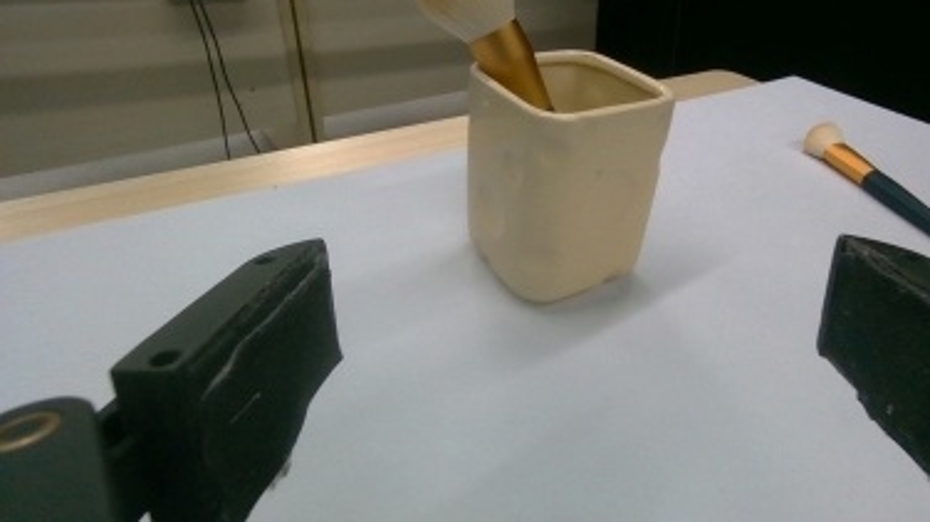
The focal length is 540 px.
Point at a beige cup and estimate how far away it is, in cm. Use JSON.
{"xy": [562, 169], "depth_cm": 23.4}
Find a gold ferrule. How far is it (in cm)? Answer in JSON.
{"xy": [503, 55], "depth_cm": 25.0}
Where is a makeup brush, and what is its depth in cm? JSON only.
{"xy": [824, 142], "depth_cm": 45.3}
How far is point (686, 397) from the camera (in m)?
0.241
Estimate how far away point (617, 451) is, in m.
0.216
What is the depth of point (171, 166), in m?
1.273
